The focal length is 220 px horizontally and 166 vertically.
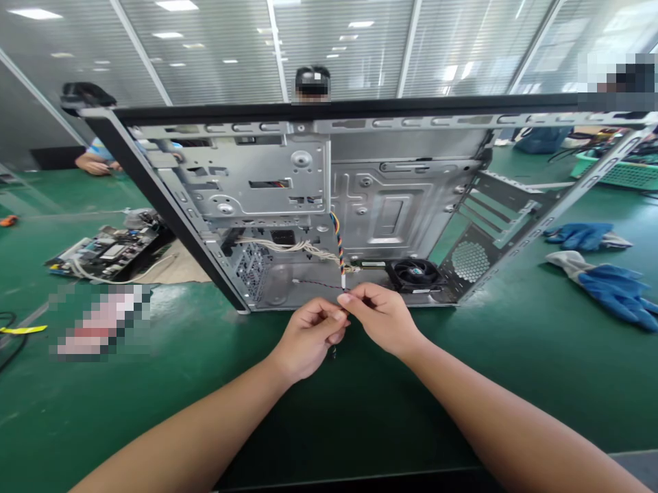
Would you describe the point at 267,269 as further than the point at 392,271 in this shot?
Yes

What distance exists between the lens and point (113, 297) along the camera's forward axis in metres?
0.53

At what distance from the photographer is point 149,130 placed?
14.8 cm

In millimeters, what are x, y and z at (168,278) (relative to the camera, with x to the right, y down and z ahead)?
(-369, 100, 476)

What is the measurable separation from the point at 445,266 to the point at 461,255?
0.181 ft

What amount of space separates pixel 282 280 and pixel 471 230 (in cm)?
37.3

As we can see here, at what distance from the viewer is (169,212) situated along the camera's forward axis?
7.93 inches

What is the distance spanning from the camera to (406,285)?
1.230ft

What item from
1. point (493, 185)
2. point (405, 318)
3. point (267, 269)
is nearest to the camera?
point (405, 318)

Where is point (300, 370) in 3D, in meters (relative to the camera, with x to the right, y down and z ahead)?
(-0.035, 0.200, 0.254)

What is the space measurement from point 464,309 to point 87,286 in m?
0.84

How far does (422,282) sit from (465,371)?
0.578 ft

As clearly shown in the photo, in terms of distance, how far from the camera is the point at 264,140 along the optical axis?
16.4 centimetres

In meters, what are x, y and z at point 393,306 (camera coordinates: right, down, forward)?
(0.076, 0.095, 0.256)

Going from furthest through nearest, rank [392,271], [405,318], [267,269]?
[267,269]
[392,271]
[405,318]

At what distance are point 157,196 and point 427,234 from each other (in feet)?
1.45

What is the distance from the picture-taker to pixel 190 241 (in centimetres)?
23.3

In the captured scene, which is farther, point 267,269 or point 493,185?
point 267,269

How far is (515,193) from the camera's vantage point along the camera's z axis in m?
0.28

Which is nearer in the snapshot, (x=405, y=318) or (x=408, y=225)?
(x=405, y=318)

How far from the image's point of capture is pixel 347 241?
1.480 ft

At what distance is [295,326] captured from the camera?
271mm

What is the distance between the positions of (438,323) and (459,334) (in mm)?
34
